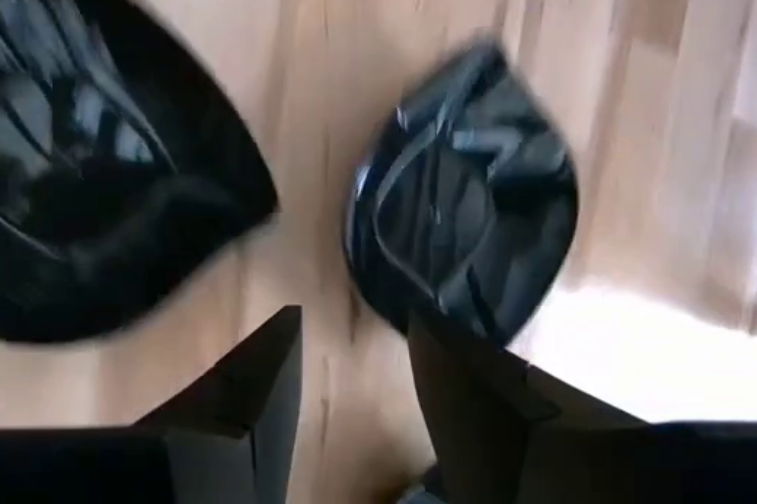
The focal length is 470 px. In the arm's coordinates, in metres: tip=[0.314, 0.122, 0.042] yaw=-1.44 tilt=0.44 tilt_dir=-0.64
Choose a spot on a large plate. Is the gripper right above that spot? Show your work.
Large plate: pixel (32, 198)
Spot straight below the gripper: (297, 288)
Offset right in the image: about -0.074 m
Offset up in the image: about 0.029 m
Image right, in the arm's axes = (cos(yaw), sin(yaw)) = (cos(-1.44), sin(-1.44)) = (0.130, -0.991)
Image up, in the arm's axes = (-sin(yaw), cos(yaw)) = (0.991, 0.130)
Move = offset right * image right + offset up * image up = -0.074 * (0.130, -0.991) + 0.029 * (0.991, 0.130) = (0.019, 0.077) m
Target = tip + move = (0.314, 0.122) + (0.019, 0.077) = (0.333, 0.199) m
Distance to move = sqrt(0.019^2 + 0.077^2) = 0.079 m
Lined up (within 0.02 m)? 0.079 >= 0.02, so no
